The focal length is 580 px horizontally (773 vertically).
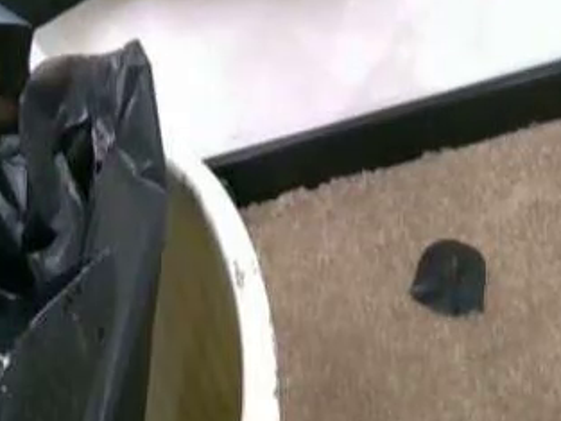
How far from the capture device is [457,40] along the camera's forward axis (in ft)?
1.709

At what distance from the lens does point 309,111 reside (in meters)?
0.556

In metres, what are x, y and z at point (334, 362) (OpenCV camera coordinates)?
(0.046, 0.098, 0.495)

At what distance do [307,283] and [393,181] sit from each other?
12.1cm

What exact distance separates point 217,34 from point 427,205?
23.1cm

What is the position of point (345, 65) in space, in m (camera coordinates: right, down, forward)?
(0.058, -0.097, 0.527)

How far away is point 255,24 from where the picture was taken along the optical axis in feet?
1.629

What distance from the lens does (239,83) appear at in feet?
1.744

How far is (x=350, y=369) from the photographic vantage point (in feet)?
1.607

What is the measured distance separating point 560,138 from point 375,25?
215 mm

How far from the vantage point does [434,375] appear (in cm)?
47.2

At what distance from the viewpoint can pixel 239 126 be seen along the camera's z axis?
0.559 m

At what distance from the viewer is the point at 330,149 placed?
57.5cm

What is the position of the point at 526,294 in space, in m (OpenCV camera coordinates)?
(0.212, 0.054, 0.493)

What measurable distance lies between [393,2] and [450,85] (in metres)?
0.097

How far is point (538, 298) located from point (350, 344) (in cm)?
16.4

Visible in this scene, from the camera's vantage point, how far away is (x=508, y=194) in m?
0.550

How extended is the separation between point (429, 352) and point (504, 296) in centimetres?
7.8
